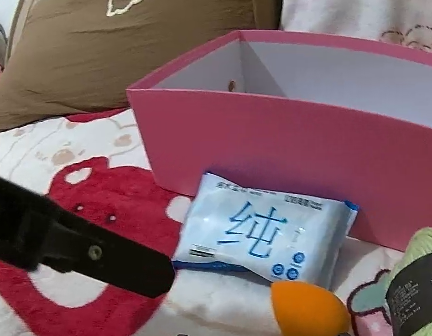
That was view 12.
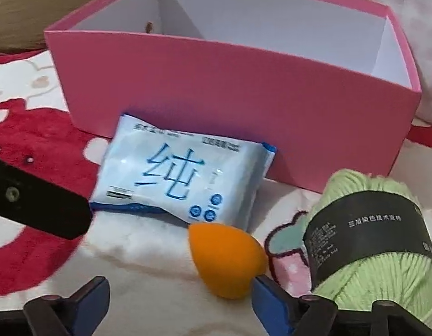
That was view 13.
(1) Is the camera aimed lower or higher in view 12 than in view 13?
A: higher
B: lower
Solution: A
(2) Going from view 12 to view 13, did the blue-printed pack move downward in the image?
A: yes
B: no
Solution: B
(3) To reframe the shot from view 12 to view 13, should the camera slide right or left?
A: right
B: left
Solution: A
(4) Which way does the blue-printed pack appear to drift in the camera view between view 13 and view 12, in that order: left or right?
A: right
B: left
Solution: A
